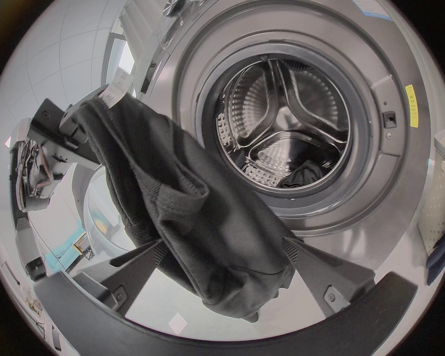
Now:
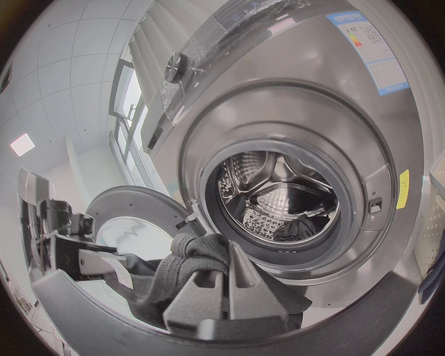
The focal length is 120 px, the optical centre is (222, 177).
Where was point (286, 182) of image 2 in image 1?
[289, 131]
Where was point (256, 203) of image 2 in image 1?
[257, 158]
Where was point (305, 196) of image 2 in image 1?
[308, 148]
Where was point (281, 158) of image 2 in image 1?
[284, 104]
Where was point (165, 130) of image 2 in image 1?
[159, 64]
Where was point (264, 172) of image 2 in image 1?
[264, 123]
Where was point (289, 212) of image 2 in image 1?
[292, 168]
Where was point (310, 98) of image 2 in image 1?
[304, 10]
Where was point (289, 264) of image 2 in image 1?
[298, 207]
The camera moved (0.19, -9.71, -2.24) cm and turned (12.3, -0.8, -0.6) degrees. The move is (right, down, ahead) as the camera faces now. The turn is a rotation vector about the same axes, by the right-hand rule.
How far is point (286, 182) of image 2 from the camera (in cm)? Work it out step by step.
Same point in image 1: (289, 131)
Lens distortion: too large to triangulate
Depth by eye ≈ 43.9 cm
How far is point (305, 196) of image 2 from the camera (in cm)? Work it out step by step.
Same point in image 1: (308, 148)
Lens distortion: too large to triangulate
Depth by eye ≈ 43.9 cm
